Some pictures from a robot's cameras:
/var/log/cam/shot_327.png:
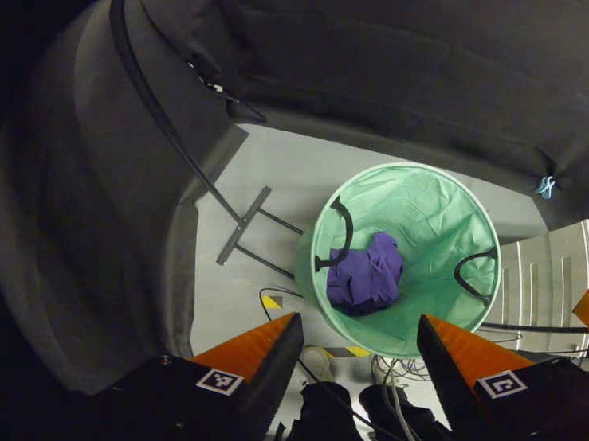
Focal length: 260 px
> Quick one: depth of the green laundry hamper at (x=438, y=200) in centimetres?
49.6
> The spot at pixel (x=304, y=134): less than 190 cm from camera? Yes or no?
Yes.
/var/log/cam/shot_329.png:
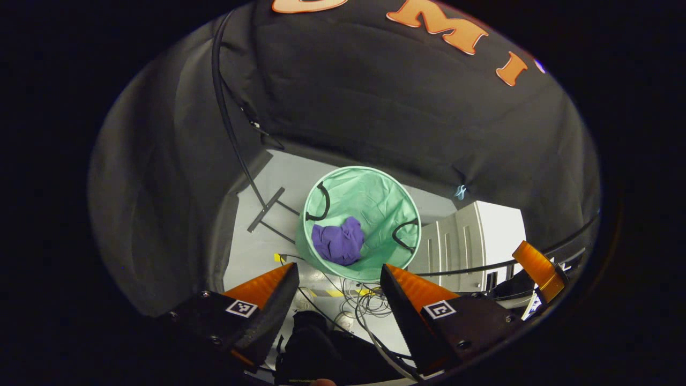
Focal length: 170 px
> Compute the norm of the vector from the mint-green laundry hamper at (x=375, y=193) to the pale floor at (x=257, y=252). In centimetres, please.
68.4
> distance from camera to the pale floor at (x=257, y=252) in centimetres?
77.7
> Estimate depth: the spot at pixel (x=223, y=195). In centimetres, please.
80.3
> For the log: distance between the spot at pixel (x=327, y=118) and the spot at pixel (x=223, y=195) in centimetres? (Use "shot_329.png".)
74.1
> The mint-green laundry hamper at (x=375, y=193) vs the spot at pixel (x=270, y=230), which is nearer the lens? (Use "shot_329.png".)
mint-green laundry hamper at (x=375, y=193)
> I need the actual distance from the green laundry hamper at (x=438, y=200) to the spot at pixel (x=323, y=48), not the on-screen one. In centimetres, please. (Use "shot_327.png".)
52.0
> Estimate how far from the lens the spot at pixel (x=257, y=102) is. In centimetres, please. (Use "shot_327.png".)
79.9
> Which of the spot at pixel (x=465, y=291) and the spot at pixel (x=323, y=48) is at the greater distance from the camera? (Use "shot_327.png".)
spot at pixel (x=323, y=48)
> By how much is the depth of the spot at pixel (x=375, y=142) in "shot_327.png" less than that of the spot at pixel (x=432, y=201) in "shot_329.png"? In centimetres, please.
33.2
